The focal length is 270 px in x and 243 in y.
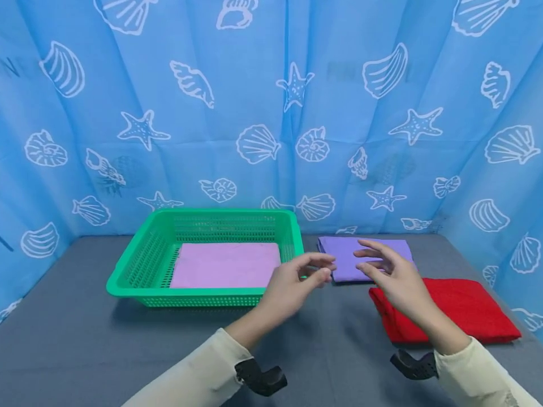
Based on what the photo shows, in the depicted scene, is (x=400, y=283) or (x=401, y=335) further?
(x=401, y=335)

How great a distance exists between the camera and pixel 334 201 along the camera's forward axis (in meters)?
0.671

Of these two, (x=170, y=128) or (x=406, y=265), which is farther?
(x=170, y=128)

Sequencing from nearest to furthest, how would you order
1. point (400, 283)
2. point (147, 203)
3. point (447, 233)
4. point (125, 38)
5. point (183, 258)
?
point (400, 283)
point (125, 38)
point (183, 258)
point (147, 203)
point (447, 233)

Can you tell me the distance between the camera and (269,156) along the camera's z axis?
1.965ft

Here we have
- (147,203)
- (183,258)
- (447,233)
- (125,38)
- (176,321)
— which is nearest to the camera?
(125,38)

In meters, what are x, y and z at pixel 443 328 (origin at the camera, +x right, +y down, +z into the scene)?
(0.209, 0.168, 0.320)

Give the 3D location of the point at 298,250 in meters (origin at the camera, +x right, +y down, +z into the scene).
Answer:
(0.055, 0.108, 0.557)

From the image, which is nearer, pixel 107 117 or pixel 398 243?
pixel 107 117

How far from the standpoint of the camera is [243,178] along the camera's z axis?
63.8cm

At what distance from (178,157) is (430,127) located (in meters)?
0.534

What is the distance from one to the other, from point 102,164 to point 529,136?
914 mm

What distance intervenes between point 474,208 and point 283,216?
0.489 meters

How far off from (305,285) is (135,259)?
0.372 m

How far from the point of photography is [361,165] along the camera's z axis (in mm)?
601

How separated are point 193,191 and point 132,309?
0.992ft

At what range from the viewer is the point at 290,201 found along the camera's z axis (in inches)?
25.99

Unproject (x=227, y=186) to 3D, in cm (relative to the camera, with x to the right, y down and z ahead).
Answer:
(-10.5, -4.5, 64.9)

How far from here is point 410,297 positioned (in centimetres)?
35.4

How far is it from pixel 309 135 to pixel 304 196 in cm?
16.9

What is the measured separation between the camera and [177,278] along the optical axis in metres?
0.568

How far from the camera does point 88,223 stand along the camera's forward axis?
2.368 feet

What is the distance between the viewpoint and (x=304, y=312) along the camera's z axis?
0.536 m
